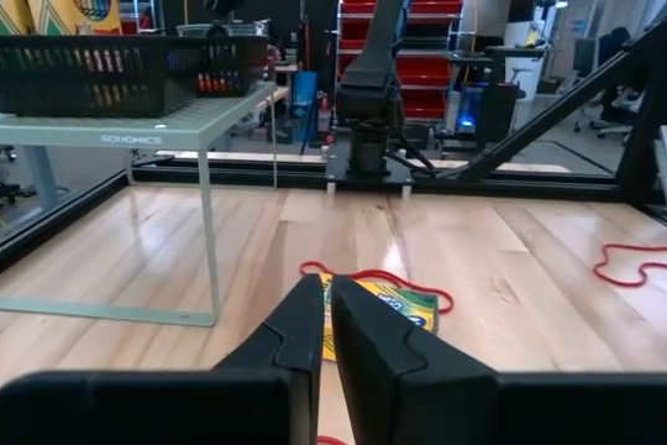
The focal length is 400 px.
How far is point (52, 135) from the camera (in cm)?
26.1
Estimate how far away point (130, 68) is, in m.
0.267
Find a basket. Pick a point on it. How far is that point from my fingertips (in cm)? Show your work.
Where the fingertips would meet: pixel (328, 295), depth: about 11.0 cm
Basket: pixel (80, 76), depth: about 27.2 cm
Ahead = object depth - fingertip depth = 27.2 - 11.0 = 16.2 cm
Right of the fingertips: about -15.4 cm
Down from the fingertips: about -12.2 cm
Total distance = sqrt(ahead^2 + right^2 + down^2) = sqrt(16.2^2 + (-15.4)^2 + (-12.2)^2) = 25.5 cm
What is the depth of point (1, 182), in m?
2.552
